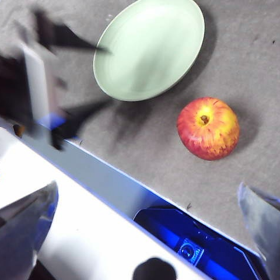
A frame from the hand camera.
[request] Identify whether the apple at (208, 129) is left or right of the gripper in the image.
[reply] Right
[request] Forward distance along the tool axis, fingertips to the plate at (148, 49)? Round it.
[reply] 36 centimeters
[request] How far into the scene is the apple at (208, 129), counting from the camera? Round it.
[reply] 29 centimeters
[request] To line the tool tip up with the plate at (148, 49), do you move up or down in the image?
[reply] Up
